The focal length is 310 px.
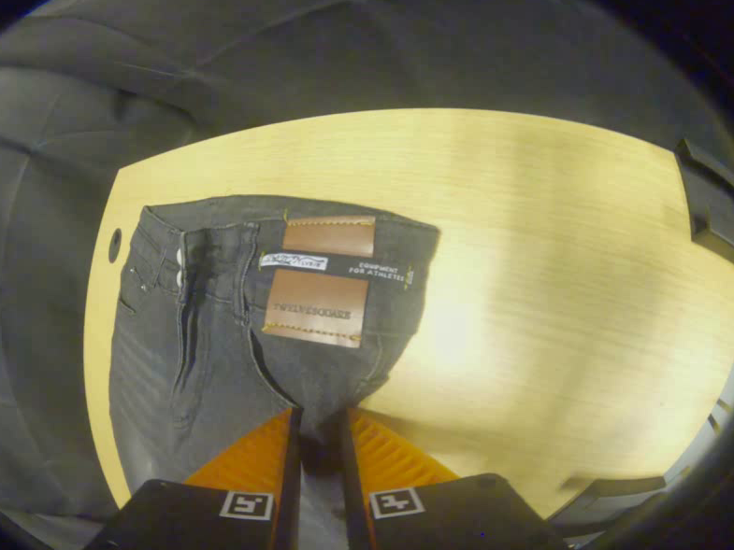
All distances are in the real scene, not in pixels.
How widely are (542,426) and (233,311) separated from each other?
18.7 cm

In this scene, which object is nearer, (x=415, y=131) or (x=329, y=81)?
(x=415, y=131)

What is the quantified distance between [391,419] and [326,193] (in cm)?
14.7

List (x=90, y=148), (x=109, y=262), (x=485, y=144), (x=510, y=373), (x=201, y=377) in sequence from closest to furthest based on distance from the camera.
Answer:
1. (x=510, y=373)
2. (x=485, y=144)
3. (x=201, y=377)
4. (x=109, y=262)
5. (x=90, y=148)

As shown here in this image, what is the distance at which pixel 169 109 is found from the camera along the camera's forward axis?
0.522 meters

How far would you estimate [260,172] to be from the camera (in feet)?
0.666

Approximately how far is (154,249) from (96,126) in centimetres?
61.1

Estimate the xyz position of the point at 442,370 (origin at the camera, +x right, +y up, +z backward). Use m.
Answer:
(0.036, -0.049, -0.129)

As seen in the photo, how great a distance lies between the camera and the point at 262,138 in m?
0.212

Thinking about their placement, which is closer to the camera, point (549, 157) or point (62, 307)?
point (549, 157)

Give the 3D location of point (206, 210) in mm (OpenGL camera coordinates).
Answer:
(-124, 60, -207)

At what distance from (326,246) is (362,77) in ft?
1.340

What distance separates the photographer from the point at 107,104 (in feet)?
1.318

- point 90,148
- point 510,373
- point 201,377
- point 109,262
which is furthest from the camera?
point 90,148

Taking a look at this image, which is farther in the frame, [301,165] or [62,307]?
[62,307]

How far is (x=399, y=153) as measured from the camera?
6.17 inches

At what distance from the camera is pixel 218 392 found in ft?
0.546

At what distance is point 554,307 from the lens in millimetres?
113

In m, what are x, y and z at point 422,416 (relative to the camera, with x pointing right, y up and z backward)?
(0.029, -0.076, -0.127)

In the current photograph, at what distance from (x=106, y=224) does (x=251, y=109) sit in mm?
395

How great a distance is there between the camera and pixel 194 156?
0.259m

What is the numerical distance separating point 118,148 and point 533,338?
34.38 inches

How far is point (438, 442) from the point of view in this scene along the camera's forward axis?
121 mm
